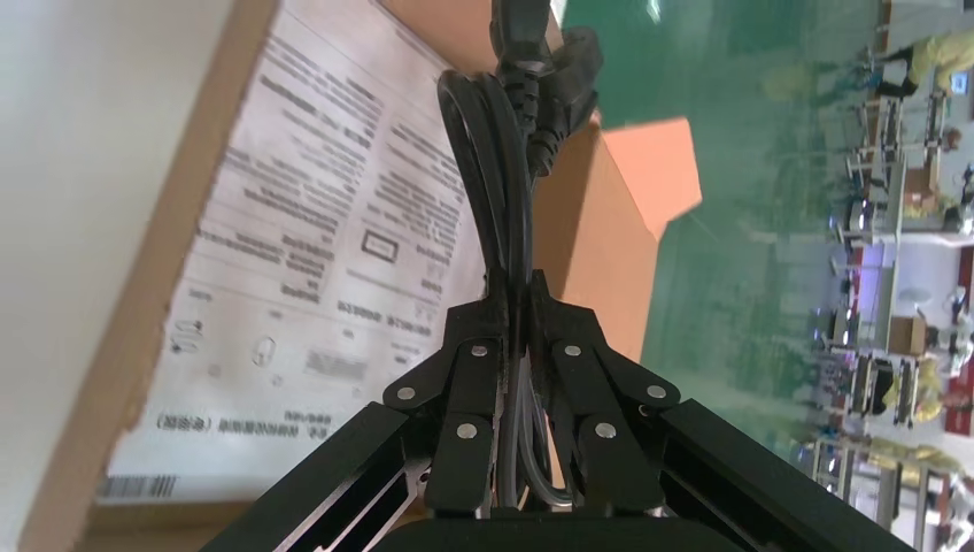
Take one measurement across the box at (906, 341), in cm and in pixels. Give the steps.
Actual size ≈ 36.5 cm
Edges: (906, 355), (908, 317)
Size in the image = √((908 - 906)² + (355 - 317)²) = 38 px
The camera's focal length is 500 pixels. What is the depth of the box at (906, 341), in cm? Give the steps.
Depth = focal length × actual size / size in the image = 500 × 36.5 / 38 = 480.3 cm
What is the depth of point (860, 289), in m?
5.11
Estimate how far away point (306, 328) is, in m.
0.21
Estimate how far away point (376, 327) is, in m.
0.23
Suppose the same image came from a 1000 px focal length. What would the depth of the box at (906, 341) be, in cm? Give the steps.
Depth = focal length × actual size / size in the image = 1000 × 36.5 / 38 = 960.5 cm
